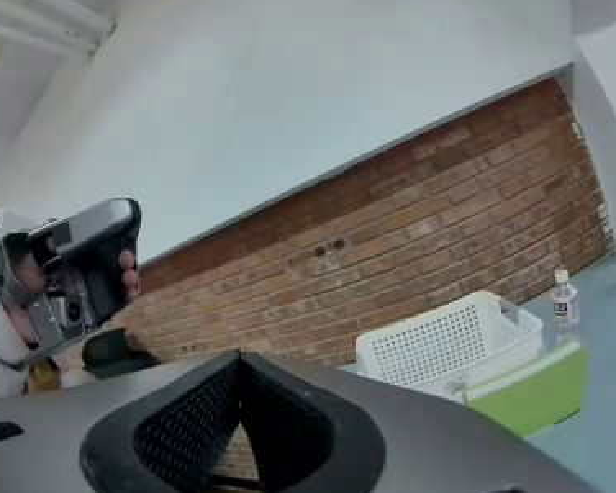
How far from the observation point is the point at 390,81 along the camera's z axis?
2.115ft

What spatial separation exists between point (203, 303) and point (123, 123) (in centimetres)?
89.2

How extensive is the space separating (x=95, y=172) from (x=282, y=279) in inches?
40.27

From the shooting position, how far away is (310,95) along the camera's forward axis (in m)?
0.686

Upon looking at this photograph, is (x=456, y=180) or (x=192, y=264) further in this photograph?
(x=192, y=264)

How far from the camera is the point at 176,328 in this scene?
39.89 inches

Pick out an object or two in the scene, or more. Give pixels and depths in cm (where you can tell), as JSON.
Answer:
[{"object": "small bottle", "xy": [562, 298]}, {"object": "green box", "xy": [529, 392]}, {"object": "white slotted basket", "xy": [446, 341], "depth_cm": 58.7}]

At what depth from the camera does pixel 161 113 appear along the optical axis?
77.3 cm

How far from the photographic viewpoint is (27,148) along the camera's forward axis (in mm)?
997

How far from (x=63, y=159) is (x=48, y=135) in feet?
1.111

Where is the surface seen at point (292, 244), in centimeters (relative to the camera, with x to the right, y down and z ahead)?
(-5.3, -0.5, 88.0)

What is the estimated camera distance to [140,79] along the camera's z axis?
77.3 centimetres

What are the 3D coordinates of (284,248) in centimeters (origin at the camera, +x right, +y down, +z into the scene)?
(-8.3, 0.6, 88.6)

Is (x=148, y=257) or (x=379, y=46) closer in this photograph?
(x=379, y=46)

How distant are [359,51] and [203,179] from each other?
2.135ft

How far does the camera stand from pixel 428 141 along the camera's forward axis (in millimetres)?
767

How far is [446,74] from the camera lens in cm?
61.4
